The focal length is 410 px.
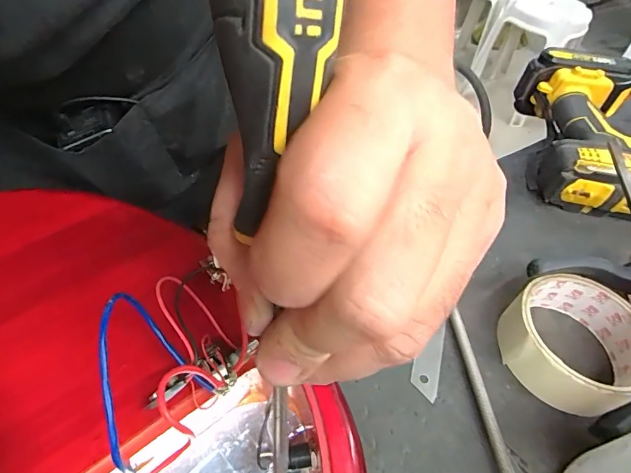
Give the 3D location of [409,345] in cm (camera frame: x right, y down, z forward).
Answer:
(2.6, 3.0, 11.5)

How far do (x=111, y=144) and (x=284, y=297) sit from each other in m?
0.34

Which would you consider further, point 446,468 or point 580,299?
point 580,299

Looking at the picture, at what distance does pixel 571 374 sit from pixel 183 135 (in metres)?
0.36

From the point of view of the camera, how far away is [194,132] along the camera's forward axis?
0.39m

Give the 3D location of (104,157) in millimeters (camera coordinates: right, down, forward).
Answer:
(-196, -73, 370)

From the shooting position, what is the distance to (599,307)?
0.30 m

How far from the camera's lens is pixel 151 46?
309 millimetres

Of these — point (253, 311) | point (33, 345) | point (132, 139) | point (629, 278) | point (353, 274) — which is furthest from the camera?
point (132, 139)

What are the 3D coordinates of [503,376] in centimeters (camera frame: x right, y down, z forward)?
(12.8, 9.6, 28.5)

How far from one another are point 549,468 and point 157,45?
0.39 m

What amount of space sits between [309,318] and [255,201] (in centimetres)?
3.5

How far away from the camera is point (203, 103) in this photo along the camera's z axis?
1.253 feet

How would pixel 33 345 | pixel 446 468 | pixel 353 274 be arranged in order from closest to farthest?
pixel 353 274, pixel 33 345, pixel 446 468

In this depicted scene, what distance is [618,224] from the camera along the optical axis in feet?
1.25

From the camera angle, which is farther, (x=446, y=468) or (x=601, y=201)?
(x=601, y=201)

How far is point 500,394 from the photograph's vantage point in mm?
274

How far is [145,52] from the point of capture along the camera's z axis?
12.27 inches

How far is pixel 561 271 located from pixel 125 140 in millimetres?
374

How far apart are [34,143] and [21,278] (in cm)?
16.1

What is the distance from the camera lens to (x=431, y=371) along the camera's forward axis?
279 millimetres

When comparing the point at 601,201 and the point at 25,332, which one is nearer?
the point at 25,332

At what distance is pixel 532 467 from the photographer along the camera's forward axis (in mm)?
248
